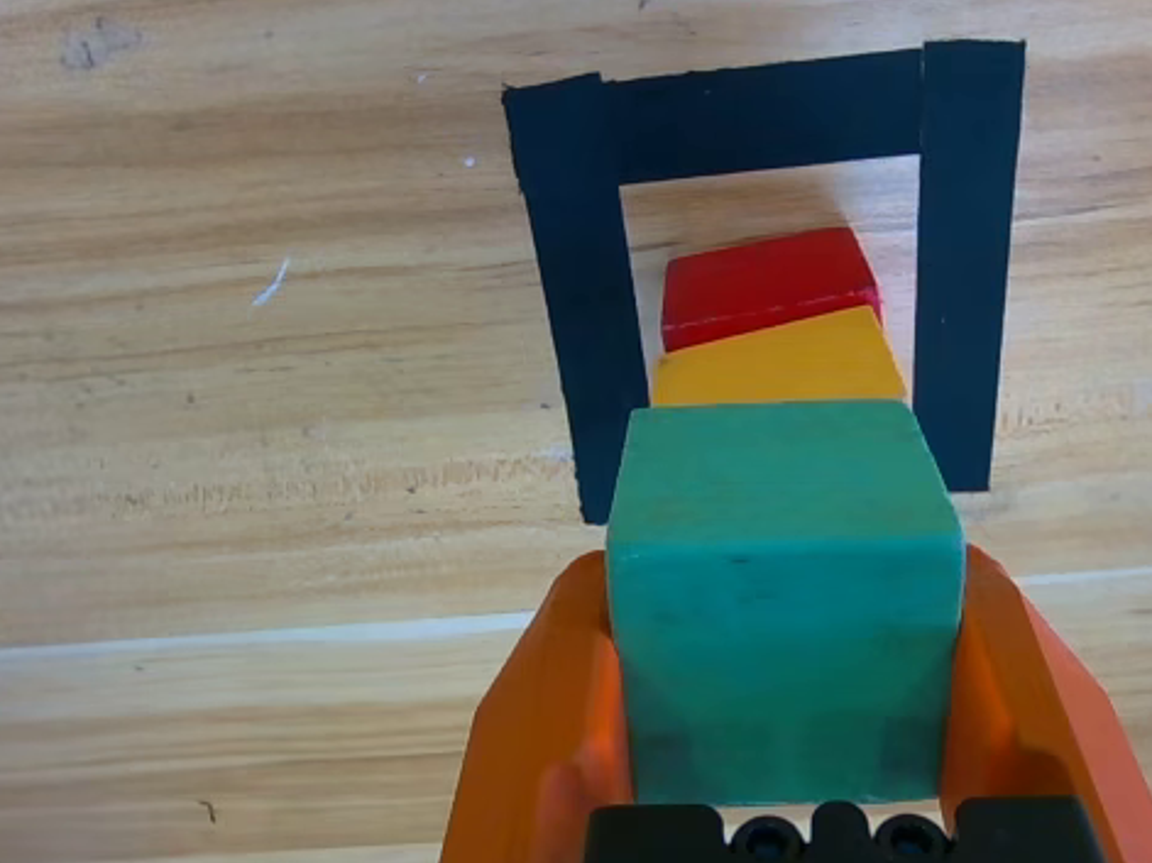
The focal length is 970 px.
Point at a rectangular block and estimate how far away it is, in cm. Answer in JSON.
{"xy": [783, 534], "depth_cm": 10.7}
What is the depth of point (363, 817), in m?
0.306
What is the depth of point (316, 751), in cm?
29.0
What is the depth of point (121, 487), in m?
0.239
